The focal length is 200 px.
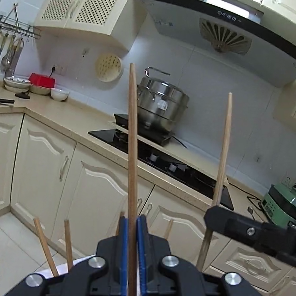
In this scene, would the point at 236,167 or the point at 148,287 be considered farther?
the point at 236,167

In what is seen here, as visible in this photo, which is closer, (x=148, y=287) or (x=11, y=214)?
(x=148, y=287)

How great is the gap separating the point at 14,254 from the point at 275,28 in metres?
1.913

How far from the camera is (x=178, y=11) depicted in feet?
2.680

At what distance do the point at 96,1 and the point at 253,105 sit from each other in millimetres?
1223

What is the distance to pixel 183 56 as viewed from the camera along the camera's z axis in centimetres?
126.3

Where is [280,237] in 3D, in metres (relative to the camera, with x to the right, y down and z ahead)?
(0.067, 0.041, 0.077)

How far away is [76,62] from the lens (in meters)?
1.474

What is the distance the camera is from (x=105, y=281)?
2.48 inches

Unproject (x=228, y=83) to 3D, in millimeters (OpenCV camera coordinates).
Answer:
(529, -432, 1206)

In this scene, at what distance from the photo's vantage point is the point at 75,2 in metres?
1.085

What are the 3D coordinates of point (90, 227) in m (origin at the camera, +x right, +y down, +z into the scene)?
(-0.290, 0.397, 0.933)

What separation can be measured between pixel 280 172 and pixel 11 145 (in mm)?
1715

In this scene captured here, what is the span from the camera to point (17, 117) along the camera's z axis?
3.045 feet

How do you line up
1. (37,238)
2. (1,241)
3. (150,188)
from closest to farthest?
(150,188), (1,241), (37,238)

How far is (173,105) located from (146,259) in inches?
37.65

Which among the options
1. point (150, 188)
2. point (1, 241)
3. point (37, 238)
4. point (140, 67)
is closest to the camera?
point (150, 188)

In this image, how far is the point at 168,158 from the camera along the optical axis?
920 millimetres

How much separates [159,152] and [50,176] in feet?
1.910

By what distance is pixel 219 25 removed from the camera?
0.798 meters

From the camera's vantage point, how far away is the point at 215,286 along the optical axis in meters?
0.064

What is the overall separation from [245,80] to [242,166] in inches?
22.43
